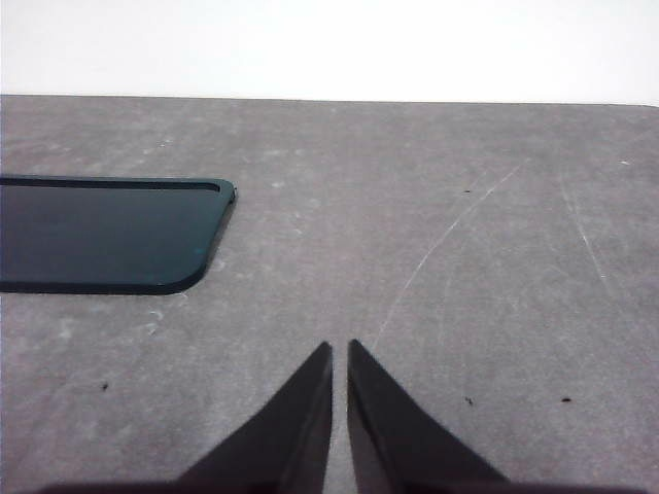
tcp to the black tray @ (104, 235) along the approach axis, how far
approximately 241 mm
The black tray @ (104, 235), relative to the gripper: left side or right side?
left
